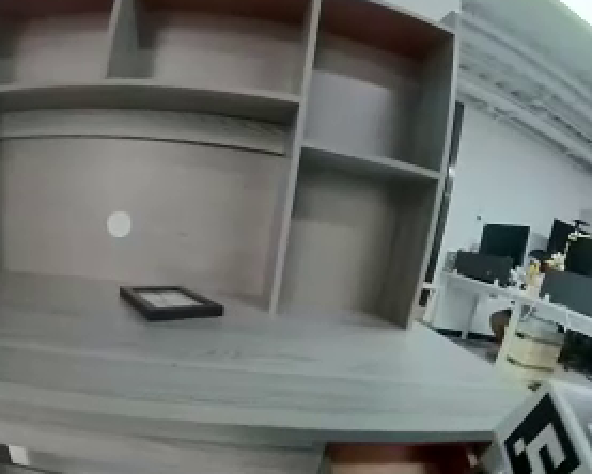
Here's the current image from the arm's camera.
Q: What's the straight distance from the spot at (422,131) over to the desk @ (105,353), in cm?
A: approx. 66.6 centimetres
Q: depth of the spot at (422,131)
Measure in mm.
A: approx. 657 millimetres
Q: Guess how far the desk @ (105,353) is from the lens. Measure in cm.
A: approx. 26.0 centimetres
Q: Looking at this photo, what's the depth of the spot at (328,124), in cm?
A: approx. 66.9 centimetres
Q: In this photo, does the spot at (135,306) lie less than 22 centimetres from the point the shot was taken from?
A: no
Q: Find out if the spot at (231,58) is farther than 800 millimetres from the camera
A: no
